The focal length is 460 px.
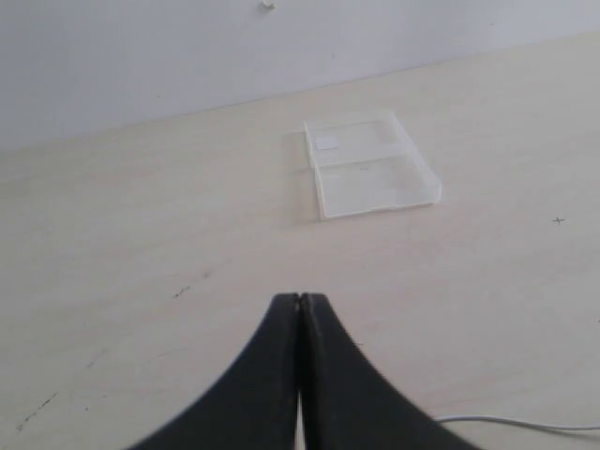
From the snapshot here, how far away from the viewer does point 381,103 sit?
2.029 feet

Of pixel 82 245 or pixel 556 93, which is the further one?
pixel 556 93

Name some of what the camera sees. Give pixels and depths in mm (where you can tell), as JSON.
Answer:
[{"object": "case", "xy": [369, 166], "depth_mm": 494}, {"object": "cable", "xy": [526, 424]}]

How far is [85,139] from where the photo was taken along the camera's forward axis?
0.636m

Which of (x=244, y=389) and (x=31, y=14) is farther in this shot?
(x=31, y=14)

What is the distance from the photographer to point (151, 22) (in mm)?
570

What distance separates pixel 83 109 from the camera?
613 millimetres

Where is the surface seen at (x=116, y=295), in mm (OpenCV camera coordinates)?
(-149, 75, 381)

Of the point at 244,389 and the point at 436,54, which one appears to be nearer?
the point at 244,389

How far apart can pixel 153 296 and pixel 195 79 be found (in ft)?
1.158

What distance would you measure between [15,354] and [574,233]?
44.2 centimetres

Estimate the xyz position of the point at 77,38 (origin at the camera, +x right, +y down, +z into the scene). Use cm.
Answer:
(-26.5, -19.8, 55.9)

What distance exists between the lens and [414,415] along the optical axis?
6.7 cm

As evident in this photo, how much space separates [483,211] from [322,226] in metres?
0.144

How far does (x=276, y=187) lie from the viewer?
483 millimetres

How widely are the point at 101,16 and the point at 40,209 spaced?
23.7 centimetres

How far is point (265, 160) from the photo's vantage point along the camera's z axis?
53.1cm

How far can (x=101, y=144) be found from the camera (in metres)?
0.616
